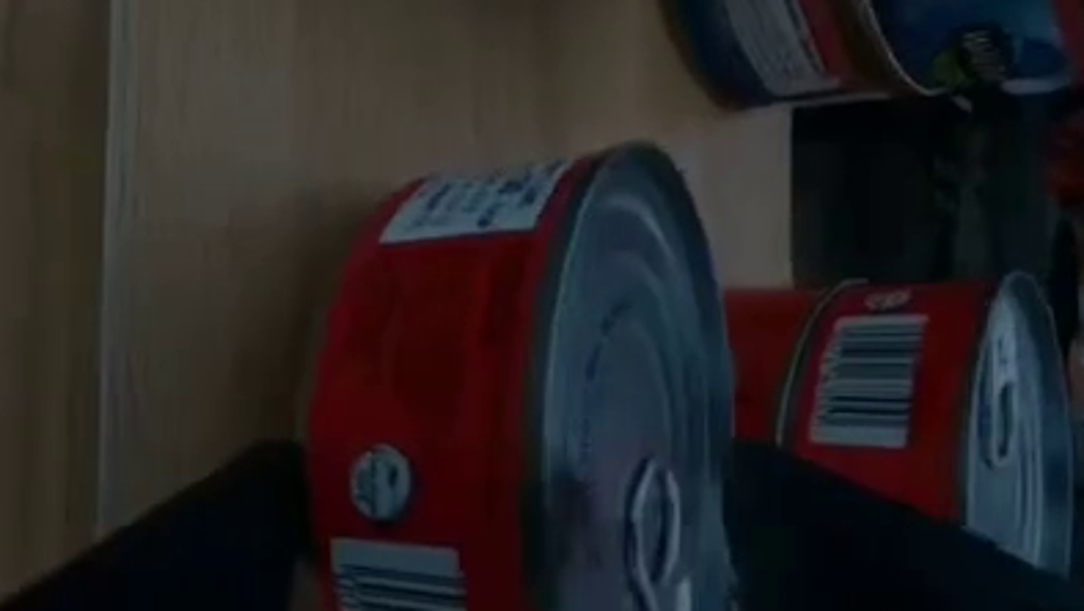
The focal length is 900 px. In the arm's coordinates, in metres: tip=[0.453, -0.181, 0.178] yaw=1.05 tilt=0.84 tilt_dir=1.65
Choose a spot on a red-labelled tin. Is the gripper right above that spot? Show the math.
Red-labelled tin: pixel (526, 469)
Going straight down, the gripper lands at: (509, 472)
Error right in the picture ≈ -0.009 m
Error up in the picture ≈ 0.002 m
Picture right, in the arm's axes = (cos(yaw), sin(yaw)) = (cos(1.05), sin(1.05)) = (0.498, 0.867)
Picture up, in the arm's axes = (-sin(yaw), cos(yaw)) = (-0.867, 0.498)
Move = error right × picture right + error up × picture up = -0.009 × (0.498, 0.867) + 0.002 × (-0.867, 0.498) = (-0.006, -0.007) m
New position = tip + move = (0.453, -0.181) + (-0.006, -0.007) = (0.447, -0.188) m
Length of the move = √((-0.006)² + (-0.007)²) = 0.009 m
Lined up (within 0.02 m)? 0.009 < 0.02, so yes
